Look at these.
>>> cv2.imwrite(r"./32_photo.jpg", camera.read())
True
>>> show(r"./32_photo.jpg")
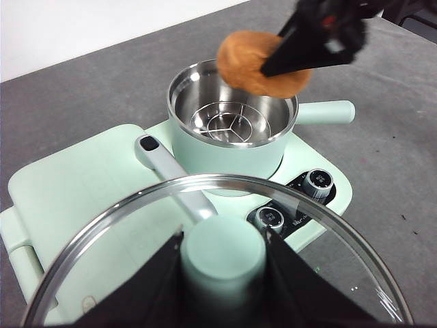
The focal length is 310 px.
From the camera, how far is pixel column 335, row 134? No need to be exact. 54 centimeters
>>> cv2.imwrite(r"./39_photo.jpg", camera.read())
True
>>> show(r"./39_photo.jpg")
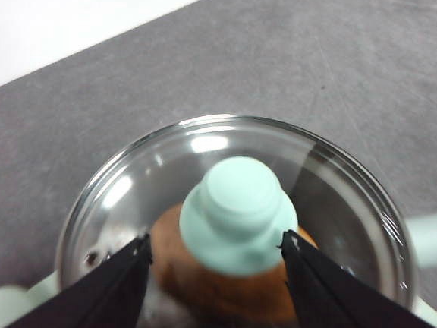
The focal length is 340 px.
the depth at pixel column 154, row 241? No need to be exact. 17 centimeters
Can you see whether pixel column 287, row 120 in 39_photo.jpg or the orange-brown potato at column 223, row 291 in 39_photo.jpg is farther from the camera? Pixel column 287, row 120 in 39_photo.jpg
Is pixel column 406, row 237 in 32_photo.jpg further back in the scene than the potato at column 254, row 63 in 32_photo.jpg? Yes
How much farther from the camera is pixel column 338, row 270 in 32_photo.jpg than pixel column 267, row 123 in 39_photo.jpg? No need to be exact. 18 centimeters
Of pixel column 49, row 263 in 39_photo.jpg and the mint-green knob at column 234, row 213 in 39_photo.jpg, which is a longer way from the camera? Pixel column 49, row 263 in 39_photo.jpg
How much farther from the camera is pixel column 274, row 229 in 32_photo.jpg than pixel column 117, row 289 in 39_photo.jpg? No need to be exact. 24 centimeters
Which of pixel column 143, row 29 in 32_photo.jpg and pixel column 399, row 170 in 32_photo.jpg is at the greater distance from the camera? Pixel column 143, row 29 in 32_photo.jpg
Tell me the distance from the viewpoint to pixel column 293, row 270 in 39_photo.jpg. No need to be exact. 11 centimeters
